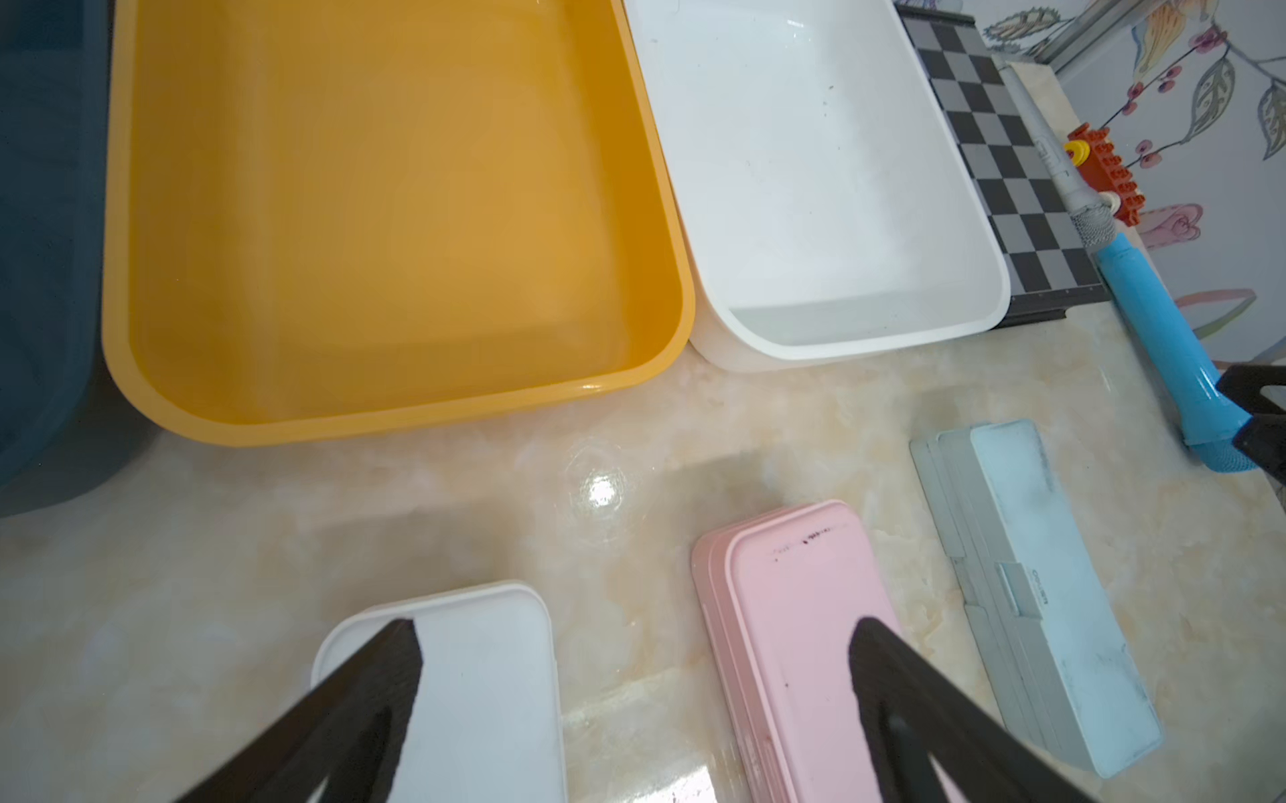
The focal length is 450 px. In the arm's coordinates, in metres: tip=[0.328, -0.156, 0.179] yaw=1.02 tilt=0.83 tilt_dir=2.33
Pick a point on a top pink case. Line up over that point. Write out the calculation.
Top pink case: at (783, 570)
Spot straight below the gripper: (554, 590)
Error right in the picture ≈ 0.108 m
Error up in the picture ≈ 0.010 m
Picture right, in the arm's axes = (cos(yaw), sin(yaw)) = (cos(1.02), sin(1.02)) = (0.523, 0.852)
Picture up, in the arm's axes = (-sin(yaw), cos(yaw)) = (-0.852, 0.523)
Move = error right * picture right + error up * picture up = 0.108 * (0.523, 0.852) + 0.010 * (-0.852, 0.523) = (0.048, 0.097) m
New position = tip + move = (0.328, -0.156) + (0.048, 0.097) = (0.376, -0.059) m
Length of the move = sqrt(0.048^2 + 0.097^2) = 0.108 m
Lined up to begin with (within 0.02 m)? 0.108 >= 0.02, so no
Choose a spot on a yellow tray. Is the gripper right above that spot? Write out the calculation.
Yellow tray: at (395, 238)
Spot straight below the gripper: (554, 590)
Error right in the picture ≈ -0.108 m
Error up in the picture ≈ 0.191 m
Picture right, in the arm's axes = (cos(yaw), sin(yaw)) = (cos(1.02), sin(1.02)) = (0.523, 0.852)
Picture up, in the arm's axes = (-sin(yaw), cos(yaw)) = (-0.852, 0.523)
Move = error right * picture right + error up * picture up = -0.108 * (0.523, 0.852) + 0.191 * (-0.852, 0.523) = (-0.219, 0.008) m
New position = tip + move = (0.328, -0.156) + (-0.219, 0.008) = (0.109, -0.148) m
Length of the move = sqrt((-0.219)^2 + 0.008^2) = 0.219 m
Lined up (within 0.02 m)? 0.219 >= 0.02, so no
